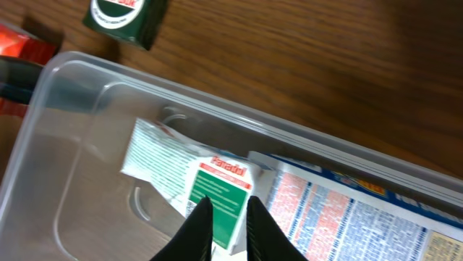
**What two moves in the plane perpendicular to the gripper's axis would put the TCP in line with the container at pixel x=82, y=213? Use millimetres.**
Go 148 mm left and 103 mm down.

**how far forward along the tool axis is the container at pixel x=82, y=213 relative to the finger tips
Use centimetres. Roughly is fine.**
11 cm from the fingertips.

